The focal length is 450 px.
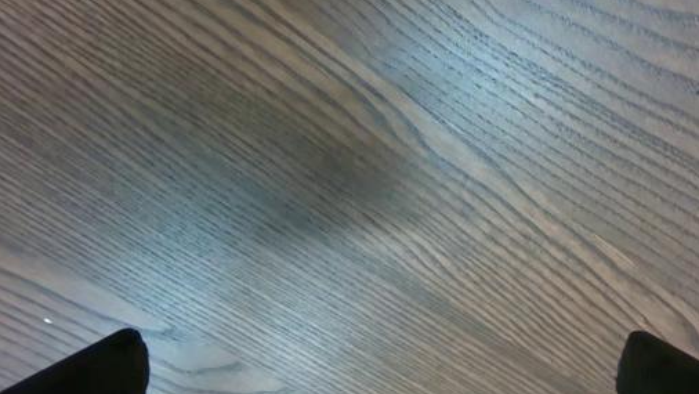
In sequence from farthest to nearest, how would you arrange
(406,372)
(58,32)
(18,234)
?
(406,372) → (18,234) → (58,32)

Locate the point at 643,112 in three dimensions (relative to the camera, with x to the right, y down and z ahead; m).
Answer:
(0.137, -0.039, 0.200)

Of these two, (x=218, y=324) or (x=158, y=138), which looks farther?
(x=218, y=324)

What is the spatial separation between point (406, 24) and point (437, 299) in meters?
0.135

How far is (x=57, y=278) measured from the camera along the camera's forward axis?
22.3 cm

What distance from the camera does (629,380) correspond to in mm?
81

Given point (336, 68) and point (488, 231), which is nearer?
point (336, 68)

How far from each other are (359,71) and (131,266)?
143mm

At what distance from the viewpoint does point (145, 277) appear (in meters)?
0.224

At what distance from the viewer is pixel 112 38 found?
18.8 cm

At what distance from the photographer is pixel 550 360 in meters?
0.244

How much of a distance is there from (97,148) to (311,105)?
96 millimetres

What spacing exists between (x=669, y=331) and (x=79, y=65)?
1.060 feet

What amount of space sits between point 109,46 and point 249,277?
0.388 ft

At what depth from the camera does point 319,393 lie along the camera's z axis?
0.249 metres

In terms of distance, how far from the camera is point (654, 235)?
8.68 inches

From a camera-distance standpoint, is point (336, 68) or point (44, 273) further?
point (44, 273)

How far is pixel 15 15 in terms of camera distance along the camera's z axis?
0.609ft

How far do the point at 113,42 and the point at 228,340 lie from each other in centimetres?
15.0

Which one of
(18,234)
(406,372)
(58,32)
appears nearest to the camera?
(58,32)

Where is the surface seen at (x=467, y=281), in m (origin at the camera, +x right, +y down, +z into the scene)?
(0.061, 0.043, 0.228)

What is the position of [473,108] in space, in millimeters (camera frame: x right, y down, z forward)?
(56, -40, 200)

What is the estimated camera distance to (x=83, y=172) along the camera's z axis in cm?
20.6
